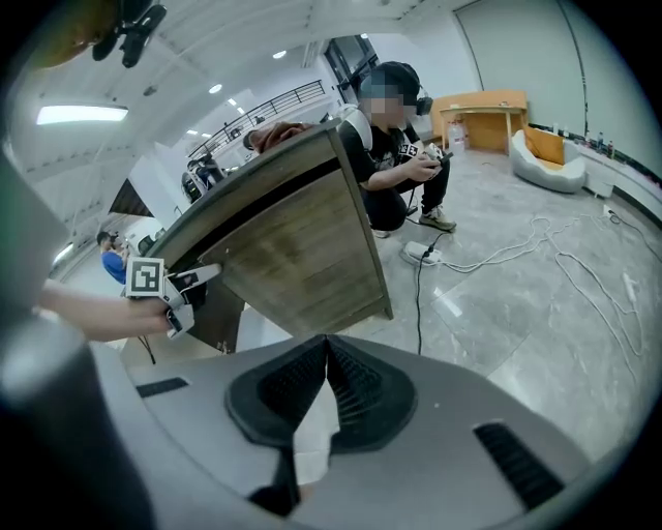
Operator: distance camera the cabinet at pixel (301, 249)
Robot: 0.356 m
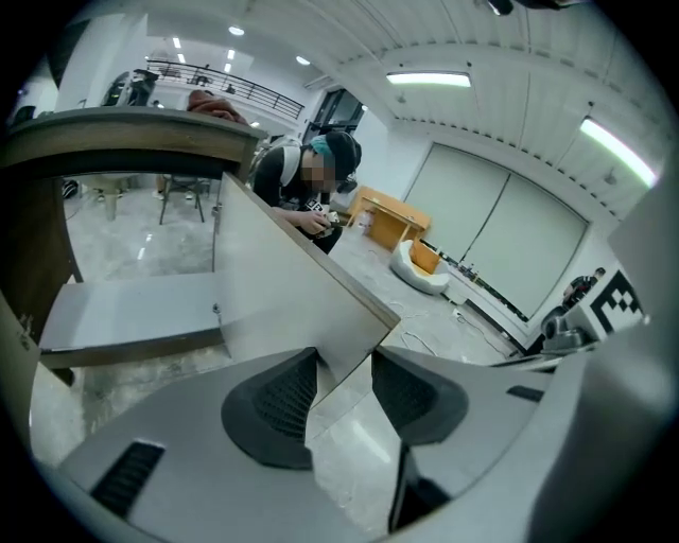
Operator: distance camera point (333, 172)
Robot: 0.627 m
